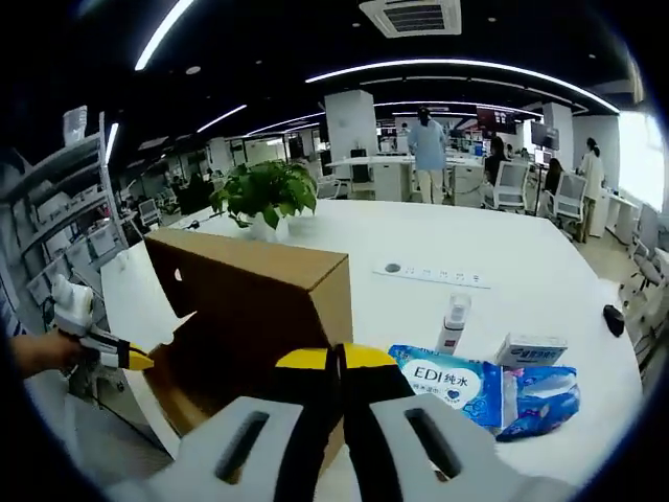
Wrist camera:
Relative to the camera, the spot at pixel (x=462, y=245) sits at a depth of 2ft.
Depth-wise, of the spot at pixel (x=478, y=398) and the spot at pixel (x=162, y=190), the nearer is the spot at pixel (x=478, y=398).
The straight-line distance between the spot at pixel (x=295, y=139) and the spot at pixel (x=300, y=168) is 19ft.
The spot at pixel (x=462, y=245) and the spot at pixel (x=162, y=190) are 22ft apart.
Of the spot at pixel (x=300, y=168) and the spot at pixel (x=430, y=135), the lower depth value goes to the spot at pixel (x=300, y=168).
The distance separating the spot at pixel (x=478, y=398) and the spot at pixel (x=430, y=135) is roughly 9ft.
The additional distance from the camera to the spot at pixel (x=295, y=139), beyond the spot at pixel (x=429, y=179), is 10ft.
